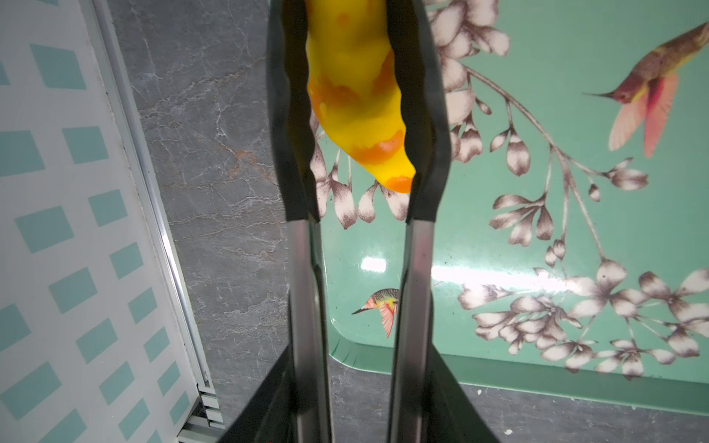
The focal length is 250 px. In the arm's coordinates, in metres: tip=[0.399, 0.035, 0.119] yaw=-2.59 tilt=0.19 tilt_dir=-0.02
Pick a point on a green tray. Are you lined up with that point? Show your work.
Green tray: at (556, 46)
Where the gripper would land: (378, 233)
Gap right in the picture ≈ 0.094 m
Gap up in the picture ≈ 0.114 m
Picture right, in the arm's axes = (cos(yaw), sin(yaw)) = (cos(-2.59), sin(-2.59)) = (-0.852, -0.524)
Picture up, in the arm's axes = (-sin(yaw), cos(yaw)) = (0.524, -0.852)
Move = gap right × picture right + gap up × picture up = 0.094 × (-0.852, -0.524) + 0.114 × (0.524, -0.852) = (-0.020, -0.146) m
Goal = tip + move = (0.399, 0.035) + (-0.020, -0.146) = (0.379, -0.111) m
Distance to move = √((-0.020)² + (-0.146)²) = 0.147 m
Lined up (within 0.02 m)? 0.147 ≥ 0.02, so no
